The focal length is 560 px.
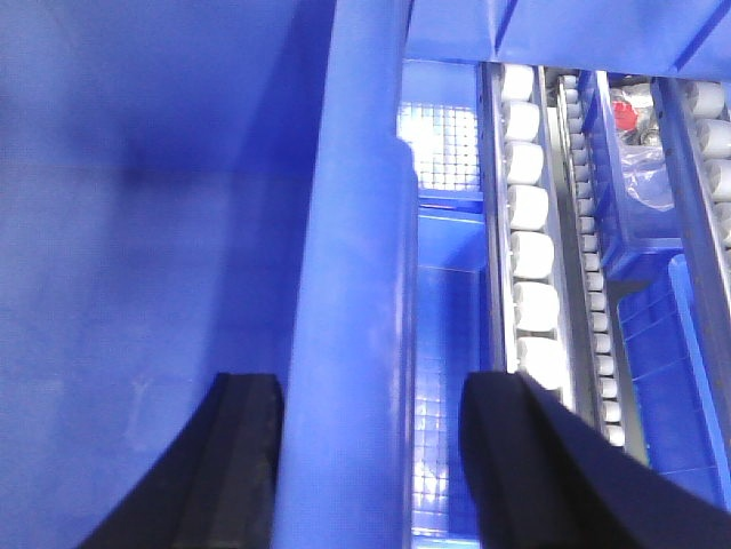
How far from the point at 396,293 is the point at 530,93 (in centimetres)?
33.6

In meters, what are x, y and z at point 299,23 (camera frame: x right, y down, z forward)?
(-0.027, -0.097, 0.240)

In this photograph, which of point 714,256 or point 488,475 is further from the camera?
point 714,256

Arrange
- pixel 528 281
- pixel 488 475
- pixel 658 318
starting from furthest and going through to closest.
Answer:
pixel 658 318
pixel 528 281
pixel 488 475

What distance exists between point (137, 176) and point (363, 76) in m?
0.196

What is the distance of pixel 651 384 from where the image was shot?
80.1 cm

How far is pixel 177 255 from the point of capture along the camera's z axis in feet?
0.989

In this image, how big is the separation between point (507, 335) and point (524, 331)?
0.045 ft

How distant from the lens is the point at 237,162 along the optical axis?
0.312 m

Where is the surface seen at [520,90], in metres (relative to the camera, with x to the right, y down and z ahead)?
(0.114, -0.119, 0.414)

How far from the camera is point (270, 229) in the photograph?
1.025 feet

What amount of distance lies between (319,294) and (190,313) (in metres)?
0.178

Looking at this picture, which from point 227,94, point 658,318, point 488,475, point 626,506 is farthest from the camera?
point 658,318

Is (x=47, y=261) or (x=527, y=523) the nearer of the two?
(x=527, y=523)

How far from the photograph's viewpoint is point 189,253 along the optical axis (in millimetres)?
302

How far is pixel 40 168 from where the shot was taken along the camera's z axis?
0.315m

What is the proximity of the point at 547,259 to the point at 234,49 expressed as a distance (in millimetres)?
228

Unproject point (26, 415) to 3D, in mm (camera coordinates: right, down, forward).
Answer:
(-157, 75, 266)

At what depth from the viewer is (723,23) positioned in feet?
1.209

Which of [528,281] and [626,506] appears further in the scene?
[528,281]

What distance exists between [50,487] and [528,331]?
26.4 centimetres

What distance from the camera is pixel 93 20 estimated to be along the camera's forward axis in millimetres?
230

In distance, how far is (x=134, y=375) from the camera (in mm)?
273
